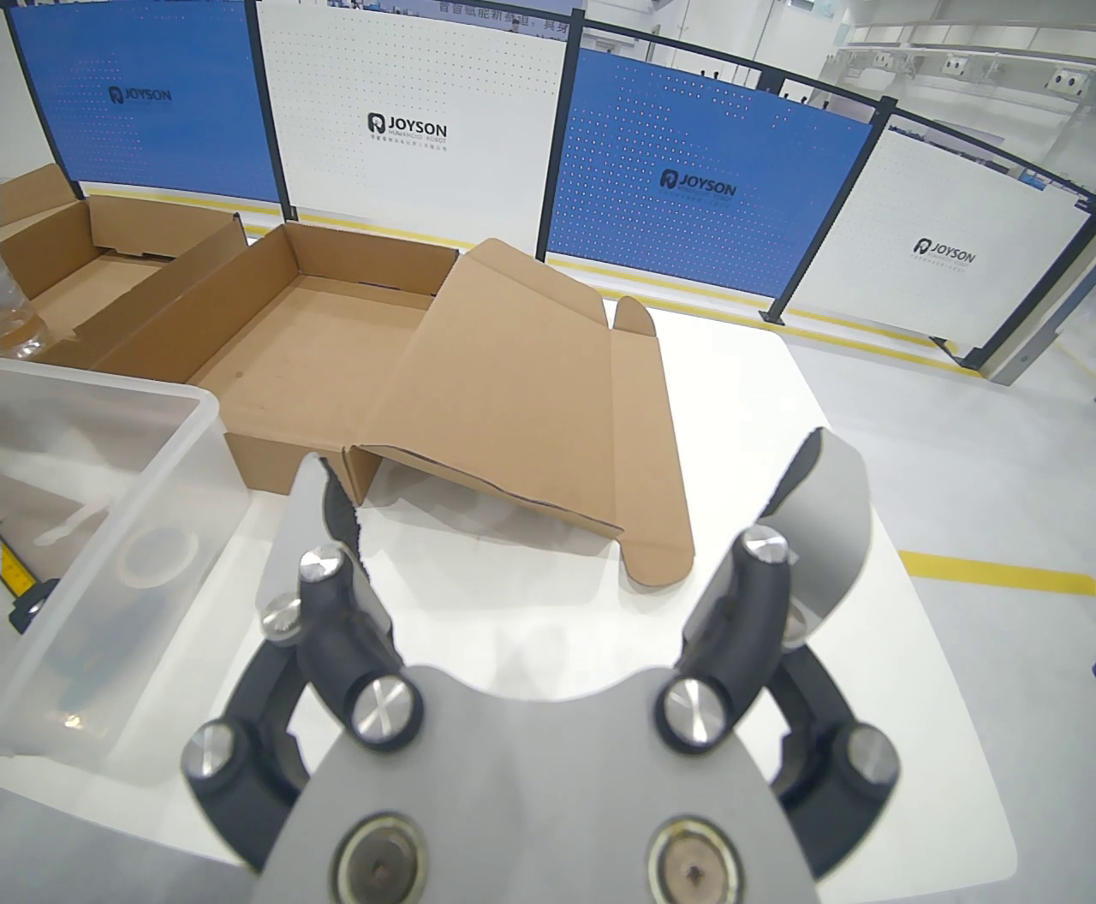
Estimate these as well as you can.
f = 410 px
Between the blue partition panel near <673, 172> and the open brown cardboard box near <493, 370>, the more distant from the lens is the blue partition panel.
